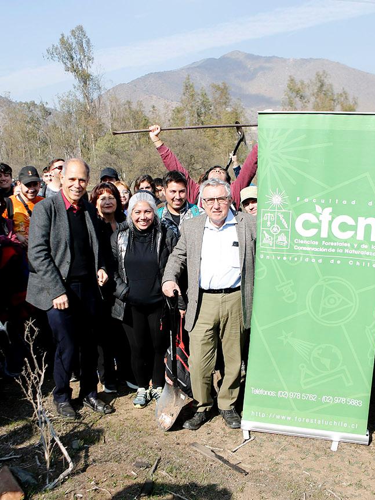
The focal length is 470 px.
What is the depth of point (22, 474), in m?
3.215
